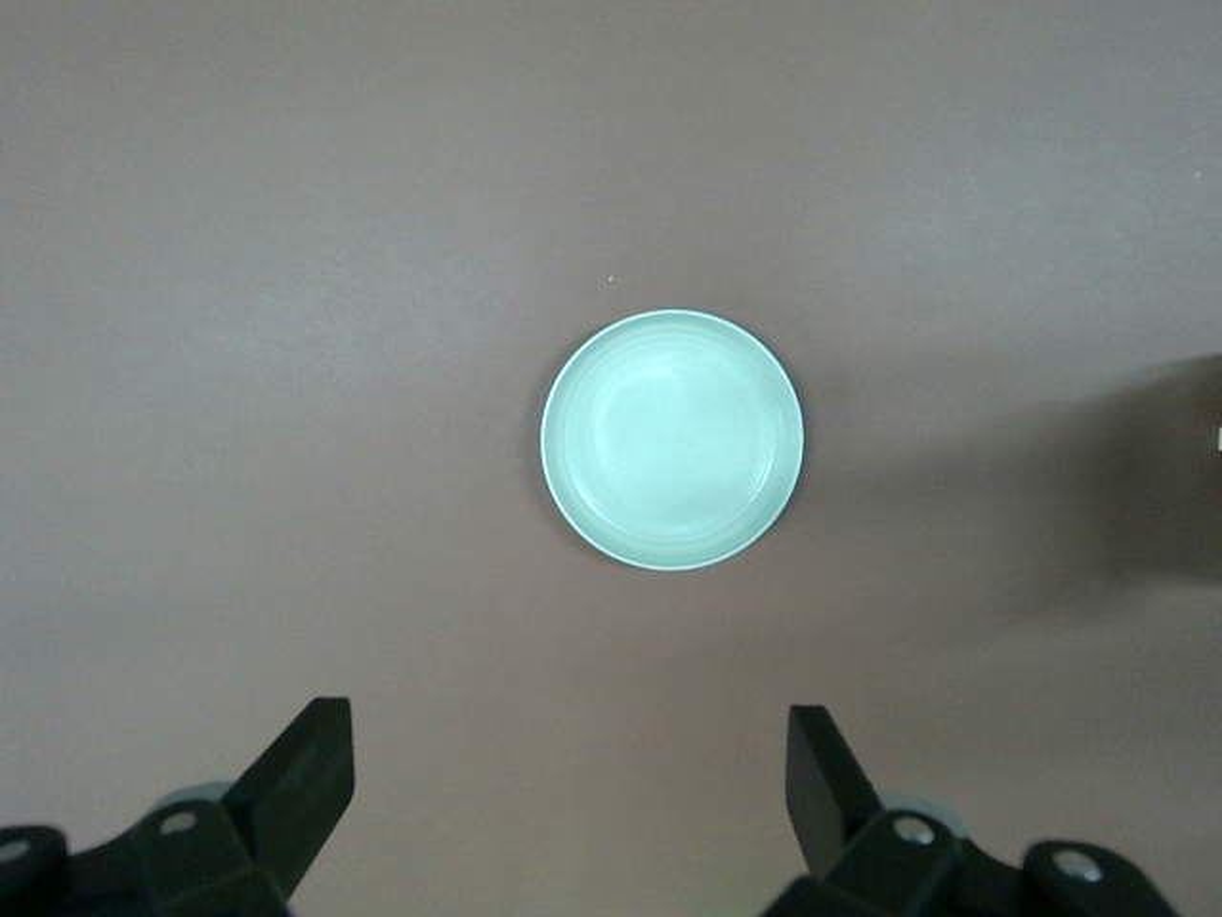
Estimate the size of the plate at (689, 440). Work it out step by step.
Actual span ≈ 18.6 cm
Edge pixels: (541, 440), (802, 440)
Span in pixels = 802 - 541 = 261 px
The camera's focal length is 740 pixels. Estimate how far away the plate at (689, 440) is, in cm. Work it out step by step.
Distance from the camera = focal length * actual span / span in pixels = 740 * 18.6 / 261 = 52.7 cm
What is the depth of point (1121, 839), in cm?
59.9
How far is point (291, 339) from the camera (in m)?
0.536
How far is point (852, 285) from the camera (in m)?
0.520
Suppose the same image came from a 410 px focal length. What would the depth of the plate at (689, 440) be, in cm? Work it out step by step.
Distance from the camera = focal length * actual span / span in pixels = 410 * 18.6 / 261 = 29.2 cm
